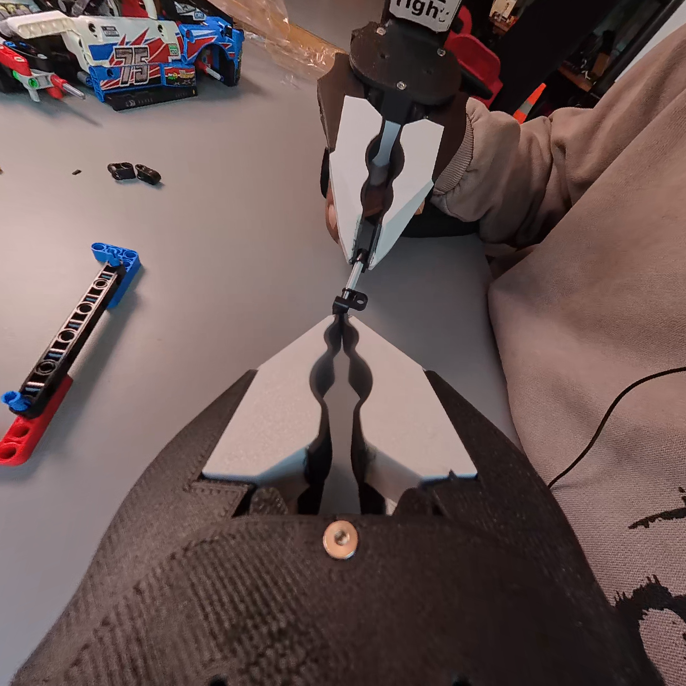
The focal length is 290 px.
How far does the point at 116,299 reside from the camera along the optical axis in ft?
0.515

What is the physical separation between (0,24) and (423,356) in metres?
0.377

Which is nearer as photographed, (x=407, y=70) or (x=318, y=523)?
(x=318, y=523)

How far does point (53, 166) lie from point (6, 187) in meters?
0.034

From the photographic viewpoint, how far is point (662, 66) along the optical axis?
0.737 feet

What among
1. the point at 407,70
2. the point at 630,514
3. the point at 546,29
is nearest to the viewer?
the point at 630,514

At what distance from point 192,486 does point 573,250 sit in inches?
11.63

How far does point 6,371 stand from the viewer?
0.127 metres

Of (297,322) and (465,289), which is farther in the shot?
(465,289)

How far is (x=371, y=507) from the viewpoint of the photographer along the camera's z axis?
0.149 metres

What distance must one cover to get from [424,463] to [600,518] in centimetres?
16.4

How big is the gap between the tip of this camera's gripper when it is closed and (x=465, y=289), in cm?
18.7

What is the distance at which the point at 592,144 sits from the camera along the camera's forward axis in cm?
27.2

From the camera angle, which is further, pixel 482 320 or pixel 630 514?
pixel 482 320

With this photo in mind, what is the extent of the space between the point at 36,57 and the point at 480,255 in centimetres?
41.4

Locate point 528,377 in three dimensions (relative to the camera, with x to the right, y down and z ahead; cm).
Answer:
(14.0, 2.6, 21.8)

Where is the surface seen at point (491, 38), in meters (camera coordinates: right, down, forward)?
(1.659, -3.399, 3.208)

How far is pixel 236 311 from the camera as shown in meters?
0.184

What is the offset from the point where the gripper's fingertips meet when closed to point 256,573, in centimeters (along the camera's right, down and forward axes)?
(-1.4, 5.1, -10.7)

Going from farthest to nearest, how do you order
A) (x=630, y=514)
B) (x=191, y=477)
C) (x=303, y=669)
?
1. (x=630, y=514)
2. (x=191, y=477)
3. (x=303, y=669)

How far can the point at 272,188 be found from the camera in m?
0.267

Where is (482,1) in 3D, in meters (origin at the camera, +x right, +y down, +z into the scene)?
(1.539, -3.775, 3.182)

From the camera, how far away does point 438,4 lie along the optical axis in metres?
0.168

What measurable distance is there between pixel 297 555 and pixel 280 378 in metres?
0.051

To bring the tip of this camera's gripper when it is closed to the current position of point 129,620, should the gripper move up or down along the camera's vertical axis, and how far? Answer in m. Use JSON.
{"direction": "down", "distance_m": 0.054}

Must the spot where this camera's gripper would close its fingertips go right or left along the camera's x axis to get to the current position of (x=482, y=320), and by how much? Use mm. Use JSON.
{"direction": "right", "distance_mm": 131}

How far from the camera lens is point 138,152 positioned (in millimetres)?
230
